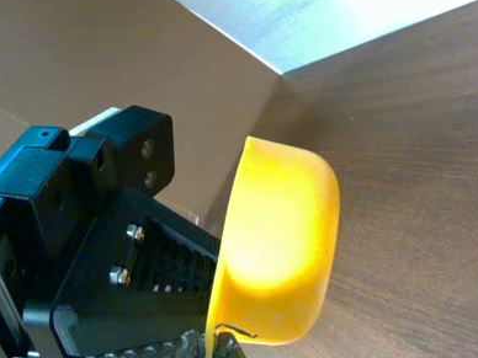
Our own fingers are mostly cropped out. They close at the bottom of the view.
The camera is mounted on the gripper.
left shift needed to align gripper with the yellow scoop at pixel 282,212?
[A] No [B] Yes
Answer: [A]
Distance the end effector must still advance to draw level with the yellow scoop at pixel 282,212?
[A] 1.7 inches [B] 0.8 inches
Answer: [B]
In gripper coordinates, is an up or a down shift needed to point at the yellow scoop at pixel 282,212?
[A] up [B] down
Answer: [A]
